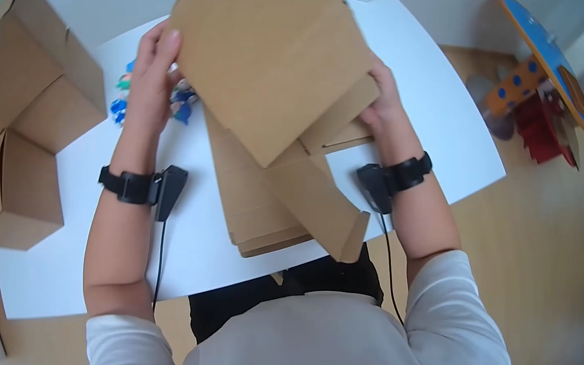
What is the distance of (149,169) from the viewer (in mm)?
262

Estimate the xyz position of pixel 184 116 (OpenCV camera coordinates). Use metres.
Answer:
(-0.169, -0.108, 0.372)

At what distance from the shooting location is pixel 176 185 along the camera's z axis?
0.947 ft

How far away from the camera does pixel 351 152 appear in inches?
15.11

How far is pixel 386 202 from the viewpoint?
0.335 m

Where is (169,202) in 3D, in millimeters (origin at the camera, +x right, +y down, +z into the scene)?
(-151, 24, 290)

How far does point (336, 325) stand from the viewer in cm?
23.3

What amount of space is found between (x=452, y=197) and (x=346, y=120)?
0.261 m

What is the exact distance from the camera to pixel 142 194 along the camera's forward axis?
0.258 metres

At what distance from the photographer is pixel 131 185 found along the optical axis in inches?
9.64

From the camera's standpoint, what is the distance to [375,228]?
36.0cm

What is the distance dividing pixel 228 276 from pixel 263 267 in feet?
0.171

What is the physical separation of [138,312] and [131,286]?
3.7 cm

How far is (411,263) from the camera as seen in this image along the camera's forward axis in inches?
13.92

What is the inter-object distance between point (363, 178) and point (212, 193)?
0.215 m

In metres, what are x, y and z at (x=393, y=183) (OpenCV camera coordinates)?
(0.139, -0.001, 0.327)
